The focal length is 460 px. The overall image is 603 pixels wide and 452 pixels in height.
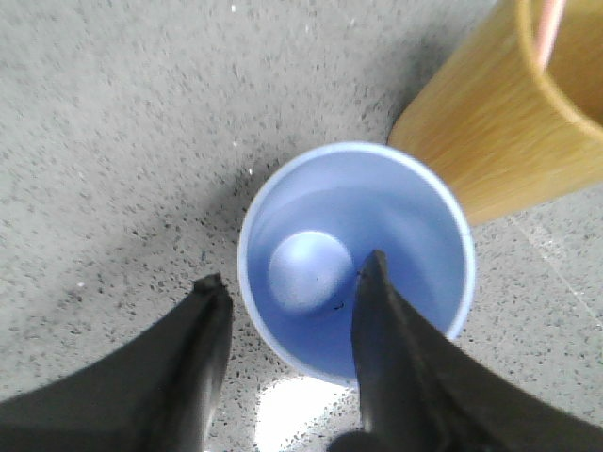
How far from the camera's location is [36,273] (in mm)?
237

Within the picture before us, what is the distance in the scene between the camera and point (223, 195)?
0.26 metres

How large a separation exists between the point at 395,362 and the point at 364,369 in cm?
2.5

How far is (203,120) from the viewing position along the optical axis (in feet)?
0.87

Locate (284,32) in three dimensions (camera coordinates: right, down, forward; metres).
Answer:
(-0.011, -0.105, 0.282)

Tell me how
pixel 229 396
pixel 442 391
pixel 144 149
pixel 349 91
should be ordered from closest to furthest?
pixel 442 391
pixel 229 396
pixel 144 149
pixel 349 91

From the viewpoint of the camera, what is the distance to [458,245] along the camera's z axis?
0.16 meters

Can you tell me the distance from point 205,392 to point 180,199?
0.17 metres

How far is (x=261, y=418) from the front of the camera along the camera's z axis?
236mm

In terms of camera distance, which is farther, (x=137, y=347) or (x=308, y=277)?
(x=308, y=277)

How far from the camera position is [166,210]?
252mm

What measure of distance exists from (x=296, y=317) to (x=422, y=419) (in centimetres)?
15.8

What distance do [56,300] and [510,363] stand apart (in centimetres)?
24.4

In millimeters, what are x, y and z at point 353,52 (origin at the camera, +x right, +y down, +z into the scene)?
(32, -94, 284)

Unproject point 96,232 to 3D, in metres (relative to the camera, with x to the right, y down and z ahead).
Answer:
(-0.108, 0.014, 0.245)

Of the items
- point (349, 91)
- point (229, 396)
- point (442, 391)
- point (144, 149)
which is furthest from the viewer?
point (349, 91)

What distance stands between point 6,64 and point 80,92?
4.3cm

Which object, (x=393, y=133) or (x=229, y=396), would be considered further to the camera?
(x=393, y=133)

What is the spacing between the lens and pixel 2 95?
10.00 inches

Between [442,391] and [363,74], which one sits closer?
[442,391]

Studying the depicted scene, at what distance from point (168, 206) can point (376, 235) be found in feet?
0.38

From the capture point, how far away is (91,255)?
0.794ft

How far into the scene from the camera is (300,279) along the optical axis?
250 mm
